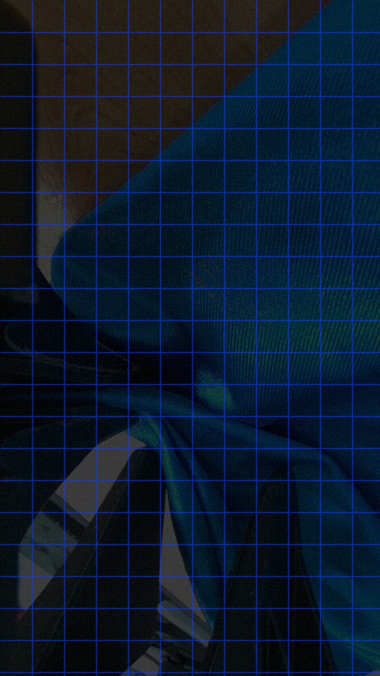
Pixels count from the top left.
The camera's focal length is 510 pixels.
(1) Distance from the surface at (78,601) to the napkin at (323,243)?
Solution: 111mm
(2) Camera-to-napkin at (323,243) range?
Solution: 96mm
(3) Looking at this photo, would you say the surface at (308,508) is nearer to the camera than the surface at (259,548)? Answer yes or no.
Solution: no
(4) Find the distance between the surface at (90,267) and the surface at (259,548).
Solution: 82mm
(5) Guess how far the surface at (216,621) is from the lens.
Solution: 116mm
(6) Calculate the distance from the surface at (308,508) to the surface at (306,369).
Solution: 55mm
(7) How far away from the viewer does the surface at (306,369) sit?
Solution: 114mm
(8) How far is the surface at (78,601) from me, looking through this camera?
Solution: 131mm
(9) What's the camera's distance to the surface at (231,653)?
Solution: 109mm
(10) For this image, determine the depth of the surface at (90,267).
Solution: 124mm
